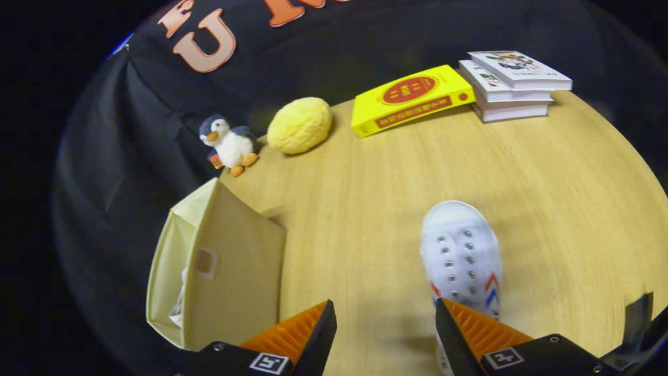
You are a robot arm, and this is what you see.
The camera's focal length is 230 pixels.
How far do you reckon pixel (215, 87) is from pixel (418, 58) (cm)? 73.3 centimeters
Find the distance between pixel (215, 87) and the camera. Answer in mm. 733 millimeters
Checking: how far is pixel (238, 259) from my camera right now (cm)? 28.3 centimeters
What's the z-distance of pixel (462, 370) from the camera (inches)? 2.1 inches
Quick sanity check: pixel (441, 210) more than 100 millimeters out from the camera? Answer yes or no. Yes
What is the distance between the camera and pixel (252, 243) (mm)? 321 millimeters
